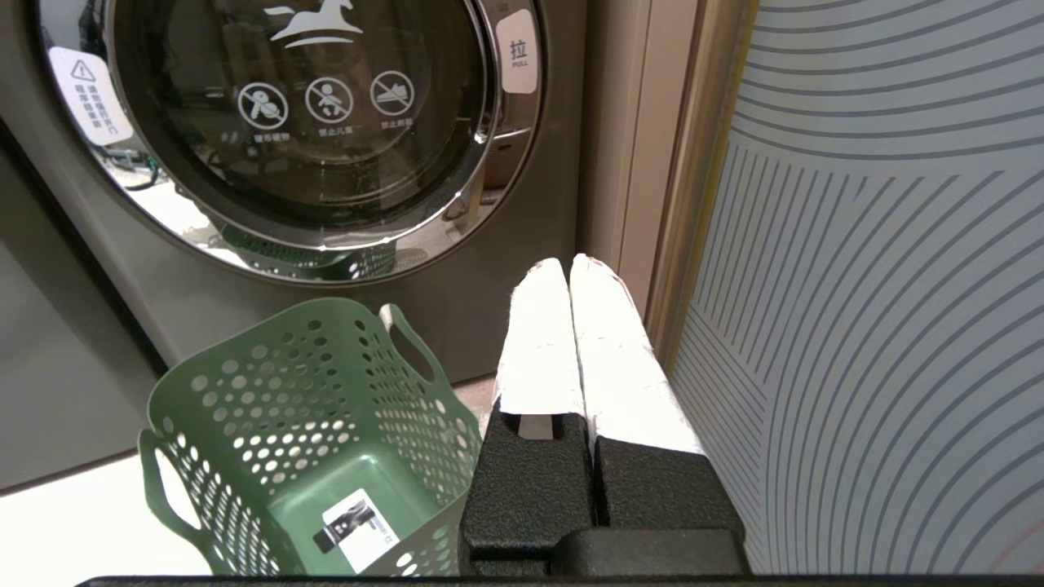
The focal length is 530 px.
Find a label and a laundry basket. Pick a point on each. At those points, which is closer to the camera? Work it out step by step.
Label: pixel (81, 70), depth ≈ 52.7 cm
Laundry basket: pixel (320, 445), depth ≈ 82.8 cm
Compare the depths: 52.7 < 82.8
Closer to the camera: label
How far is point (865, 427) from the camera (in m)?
0.34
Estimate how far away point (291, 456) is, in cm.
79.9
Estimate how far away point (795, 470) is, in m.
0.41
